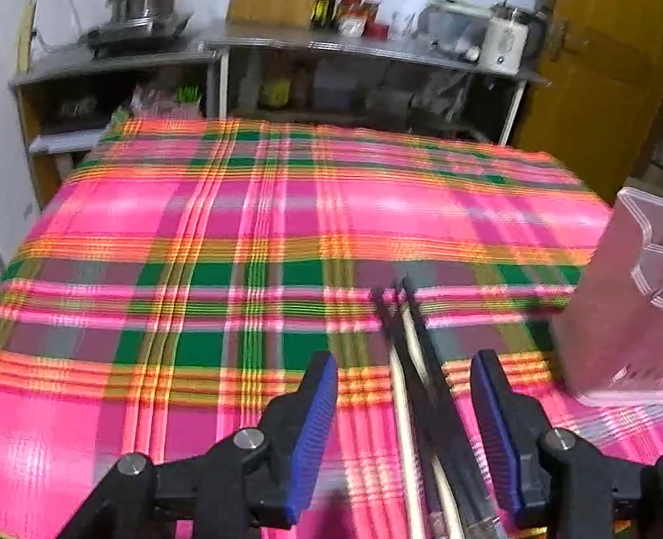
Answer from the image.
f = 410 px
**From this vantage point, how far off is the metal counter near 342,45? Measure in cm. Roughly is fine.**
110 centimeters.

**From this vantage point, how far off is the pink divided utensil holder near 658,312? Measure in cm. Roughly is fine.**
19 centimeters.

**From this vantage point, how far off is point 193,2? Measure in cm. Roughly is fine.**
125 centimeters.

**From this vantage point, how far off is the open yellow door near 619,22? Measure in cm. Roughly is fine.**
110 centimeters.

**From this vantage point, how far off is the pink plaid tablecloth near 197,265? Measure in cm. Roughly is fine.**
34 centimeters.

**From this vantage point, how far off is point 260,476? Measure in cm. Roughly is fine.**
7 centimeters.

